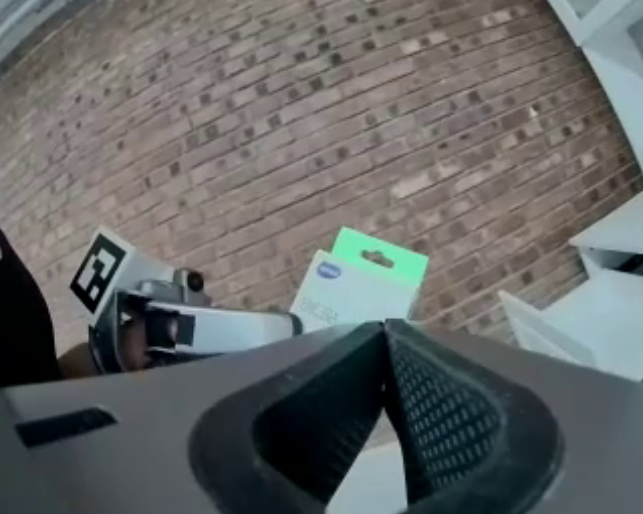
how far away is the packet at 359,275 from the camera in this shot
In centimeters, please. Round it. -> 21 cm
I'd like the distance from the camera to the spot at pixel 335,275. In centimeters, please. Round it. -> 21 cm
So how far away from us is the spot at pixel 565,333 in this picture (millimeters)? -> 437 mm
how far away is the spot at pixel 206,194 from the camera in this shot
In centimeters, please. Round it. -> 94 cm
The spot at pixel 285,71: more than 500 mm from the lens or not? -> yes
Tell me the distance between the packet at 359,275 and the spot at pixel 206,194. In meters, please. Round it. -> 0.85 m
